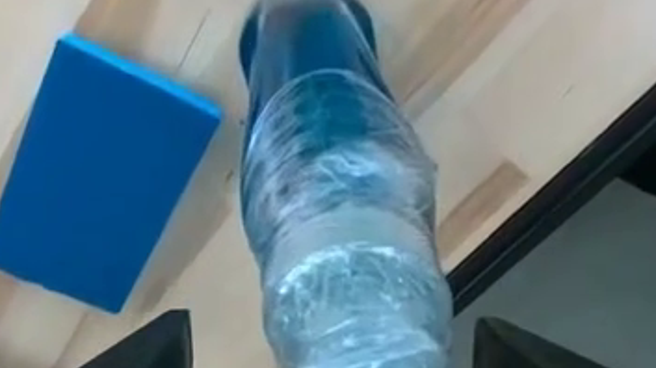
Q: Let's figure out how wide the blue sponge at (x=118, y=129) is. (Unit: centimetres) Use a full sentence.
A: Edge to edge, the blue sponge at (x=118, y=129) spans 6.2 centimetres.
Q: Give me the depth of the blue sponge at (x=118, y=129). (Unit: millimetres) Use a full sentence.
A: The distance from the camera to the blue sponge at (x=118, y=129) is 228 millimetres.
